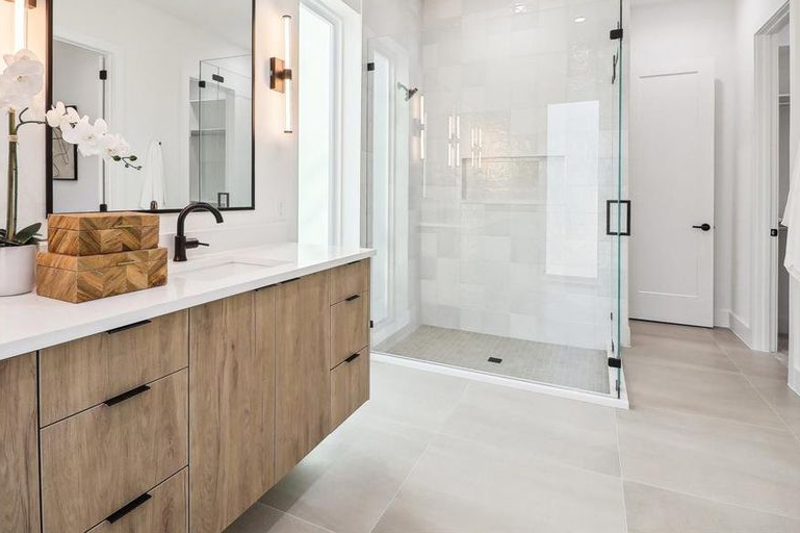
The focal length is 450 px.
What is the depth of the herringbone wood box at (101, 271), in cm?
109.2
